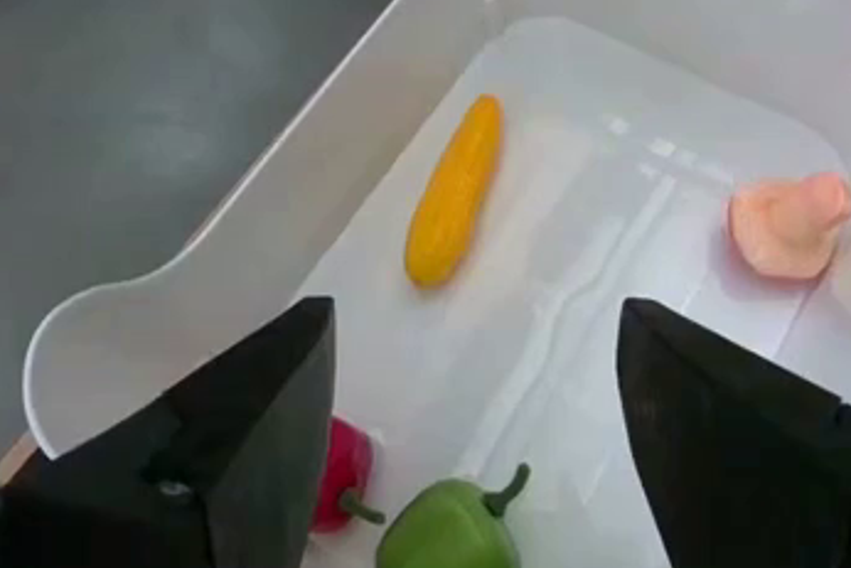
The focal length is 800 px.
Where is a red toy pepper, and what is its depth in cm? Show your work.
Pixel: (348, 465)
Opposite edges: (348, 523), (364, 433)
Apparent size = √((364 − 348)² + (523 − 433)²) = 91 px
Physical size ≈ 2.4 cm
Distance = focal length × physical size / apparent size = 800 × 2.4 / 91 = 21.1 cm
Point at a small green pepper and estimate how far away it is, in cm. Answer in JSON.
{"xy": [446, 564], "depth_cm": 18.3}
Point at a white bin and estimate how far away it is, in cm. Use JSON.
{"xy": [687, 74], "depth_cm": 25.4}
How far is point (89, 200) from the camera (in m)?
1.222
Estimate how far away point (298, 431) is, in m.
0.083
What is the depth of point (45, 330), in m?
0.160
